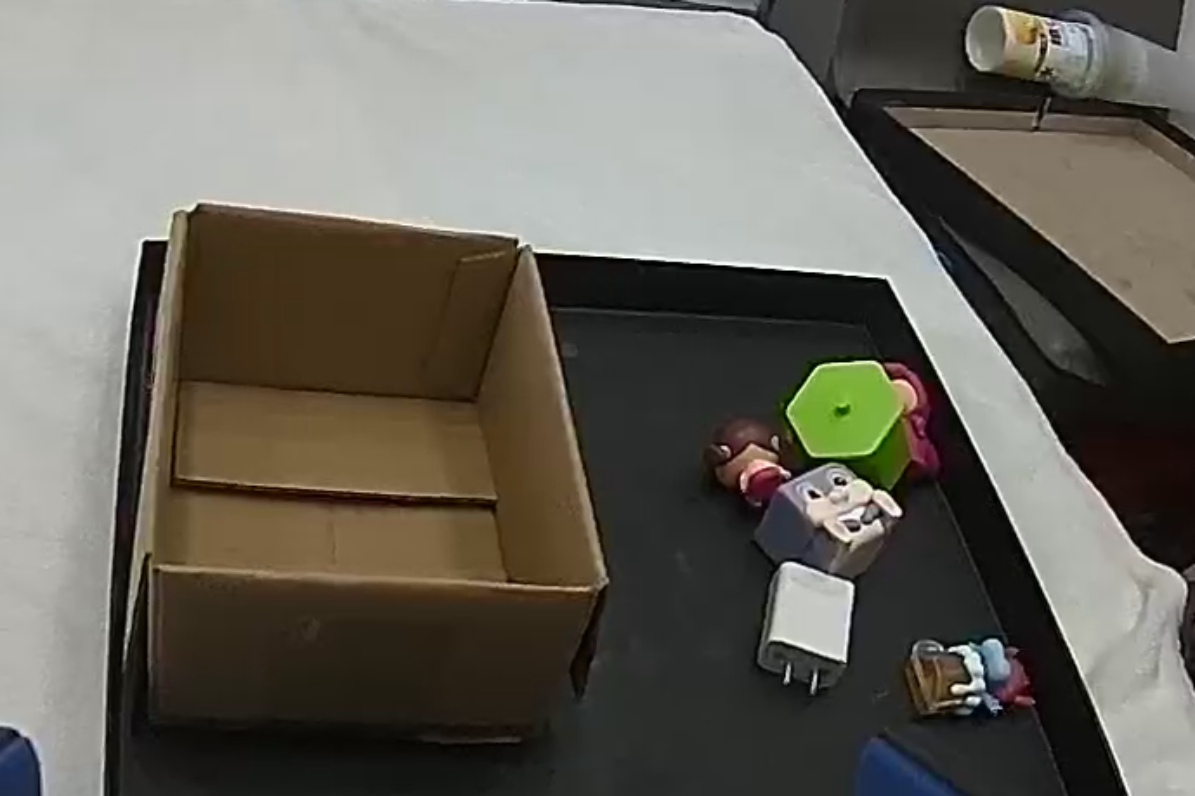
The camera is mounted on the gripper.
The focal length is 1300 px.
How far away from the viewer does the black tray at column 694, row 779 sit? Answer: 49.4 cm
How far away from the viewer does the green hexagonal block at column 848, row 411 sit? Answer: 59.1 cm
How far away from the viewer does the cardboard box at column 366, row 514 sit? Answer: 55.1 cm
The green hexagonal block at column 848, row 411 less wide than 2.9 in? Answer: yes
